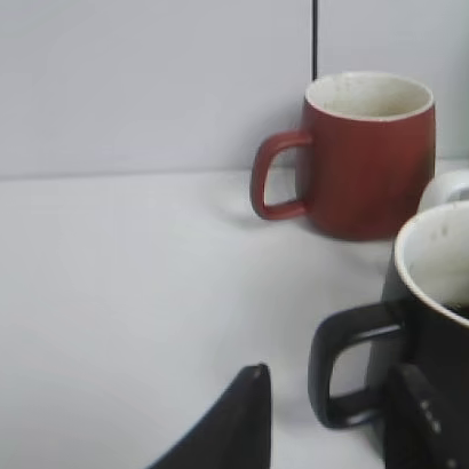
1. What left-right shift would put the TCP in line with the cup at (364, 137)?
0.024 metres to the right
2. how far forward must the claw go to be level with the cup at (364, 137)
0.218 metres
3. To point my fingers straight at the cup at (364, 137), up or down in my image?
up
